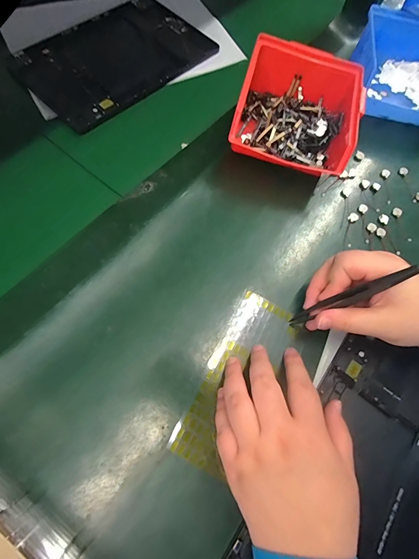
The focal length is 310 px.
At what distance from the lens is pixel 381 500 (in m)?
0.243

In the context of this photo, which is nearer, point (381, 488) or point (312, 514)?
point (312, 514)

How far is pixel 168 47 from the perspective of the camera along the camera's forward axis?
40.6cm

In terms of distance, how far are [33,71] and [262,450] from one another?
47.2 centimetres

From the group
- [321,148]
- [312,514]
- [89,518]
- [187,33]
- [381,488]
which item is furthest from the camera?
[187,33]

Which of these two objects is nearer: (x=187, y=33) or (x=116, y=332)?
(x=116, y=332)

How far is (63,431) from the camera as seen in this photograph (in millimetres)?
239

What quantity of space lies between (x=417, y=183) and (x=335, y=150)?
112 millimetres

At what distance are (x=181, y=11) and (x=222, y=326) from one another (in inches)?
18.05

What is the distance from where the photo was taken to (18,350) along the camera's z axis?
0.825 ft

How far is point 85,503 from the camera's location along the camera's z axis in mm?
225

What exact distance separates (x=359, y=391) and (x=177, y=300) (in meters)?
0.177

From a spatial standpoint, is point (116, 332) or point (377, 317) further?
point (116, 332)

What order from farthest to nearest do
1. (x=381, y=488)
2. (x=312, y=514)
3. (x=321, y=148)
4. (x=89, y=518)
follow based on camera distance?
(x=321, y=148)
(x=381, y=488)
(x=89, y=518)
(x=312, y=514)

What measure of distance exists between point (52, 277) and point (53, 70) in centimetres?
27.4

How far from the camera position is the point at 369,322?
242 millimetres

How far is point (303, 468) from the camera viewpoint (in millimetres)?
205

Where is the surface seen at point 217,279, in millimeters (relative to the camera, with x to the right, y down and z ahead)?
(8, -1, 299)

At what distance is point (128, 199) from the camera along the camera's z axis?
12.15 inches

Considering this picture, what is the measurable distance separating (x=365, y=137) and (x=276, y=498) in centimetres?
39.4

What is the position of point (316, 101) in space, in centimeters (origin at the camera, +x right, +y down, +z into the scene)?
(12.7, -21.1, 35.8)

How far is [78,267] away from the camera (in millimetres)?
281

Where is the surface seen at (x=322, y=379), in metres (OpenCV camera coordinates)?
(0.098, 0.087, 0.271)
